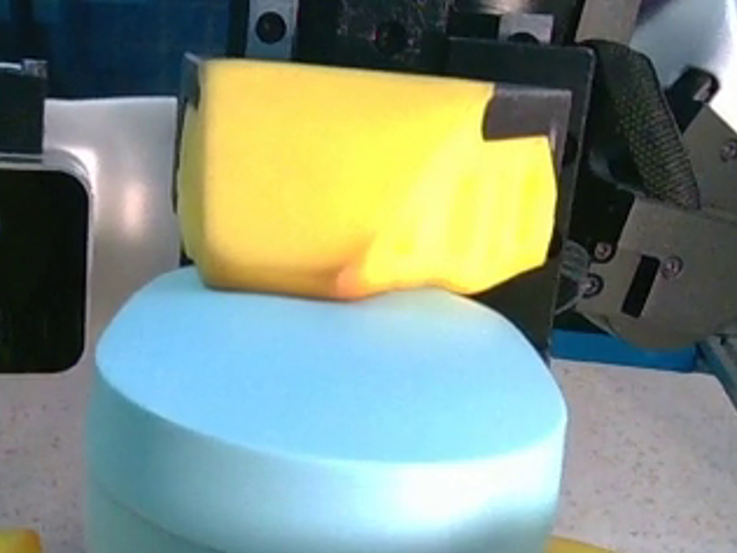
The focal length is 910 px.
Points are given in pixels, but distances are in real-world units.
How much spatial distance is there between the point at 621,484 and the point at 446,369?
48.8 cm

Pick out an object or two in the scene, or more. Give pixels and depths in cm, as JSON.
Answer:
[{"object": "case", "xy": [323, 491], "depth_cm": 6.9}]

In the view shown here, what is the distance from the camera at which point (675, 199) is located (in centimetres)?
24.2

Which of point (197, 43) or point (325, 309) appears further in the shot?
point (197, 43)

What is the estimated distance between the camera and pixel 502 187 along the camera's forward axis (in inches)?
4.37

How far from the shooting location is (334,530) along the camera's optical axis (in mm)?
69

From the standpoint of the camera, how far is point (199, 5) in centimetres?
69.6

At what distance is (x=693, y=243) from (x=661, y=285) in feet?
0.044

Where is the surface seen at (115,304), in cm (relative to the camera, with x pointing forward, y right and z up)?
(17.8, -5.1, -0.6)

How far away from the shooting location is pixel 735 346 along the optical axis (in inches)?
28.91

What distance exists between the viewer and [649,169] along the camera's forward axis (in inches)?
9.47

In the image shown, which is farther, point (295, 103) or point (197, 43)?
point (197, 43)

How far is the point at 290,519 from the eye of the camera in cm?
6.9

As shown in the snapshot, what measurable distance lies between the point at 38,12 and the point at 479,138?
694 millimetres

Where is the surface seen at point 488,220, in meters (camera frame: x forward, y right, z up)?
(0.109, 0.014, 0.007)

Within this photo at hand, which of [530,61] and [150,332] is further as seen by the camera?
[530,61]

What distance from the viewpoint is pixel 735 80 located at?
0.839 feet

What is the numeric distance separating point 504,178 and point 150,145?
0.090 metres
